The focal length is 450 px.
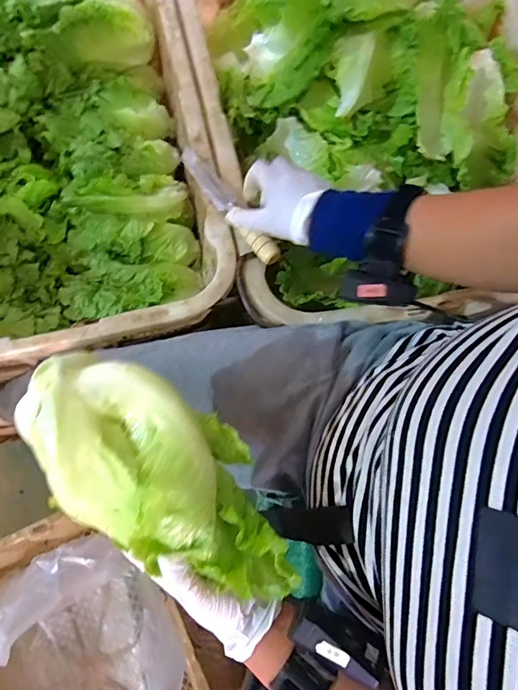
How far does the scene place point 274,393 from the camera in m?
0.483

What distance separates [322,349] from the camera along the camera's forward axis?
1.654 feet

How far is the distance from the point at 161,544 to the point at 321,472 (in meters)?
0.172

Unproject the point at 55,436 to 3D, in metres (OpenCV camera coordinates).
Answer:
(-0.147, 0.067, 0.301)

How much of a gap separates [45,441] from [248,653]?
23.5 cm

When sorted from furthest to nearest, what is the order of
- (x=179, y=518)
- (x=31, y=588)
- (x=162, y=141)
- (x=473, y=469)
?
1. (x=162, y=141)
2. (x=31, y=588)
3. (x=179, y=518)
4. (x=473, y=469)

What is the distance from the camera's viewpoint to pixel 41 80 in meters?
0.699

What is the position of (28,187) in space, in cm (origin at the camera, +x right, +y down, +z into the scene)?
(-34.8, -23.3, 64.2)

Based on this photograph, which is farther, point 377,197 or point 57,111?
point 57,111

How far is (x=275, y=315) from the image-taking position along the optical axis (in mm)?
565

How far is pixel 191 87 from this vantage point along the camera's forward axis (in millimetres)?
629

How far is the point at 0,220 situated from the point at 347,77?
0.534 meters

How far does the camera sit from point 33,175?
648 mm

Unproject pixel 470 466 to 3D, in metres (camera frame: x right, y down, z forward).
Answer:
(0.104, 0.063, 0.239)

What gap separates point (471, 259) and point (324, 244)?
0.439 feet

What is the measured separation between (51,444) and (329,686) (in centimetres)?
28.2

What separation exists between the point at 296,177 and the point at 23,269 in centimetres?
42.8

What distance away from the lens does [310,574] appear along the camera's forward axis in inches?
20.10

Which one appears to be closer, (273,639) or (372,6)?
(273,639)

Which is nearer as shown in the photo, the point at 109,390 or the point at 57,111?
the point at 109,390

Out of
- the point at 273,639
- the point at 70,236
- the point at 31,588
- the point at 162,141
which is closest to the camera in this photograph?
the point at 273,639

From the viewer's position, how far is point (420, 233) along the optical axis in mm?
425

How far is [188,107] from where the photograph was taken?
24.60 inches
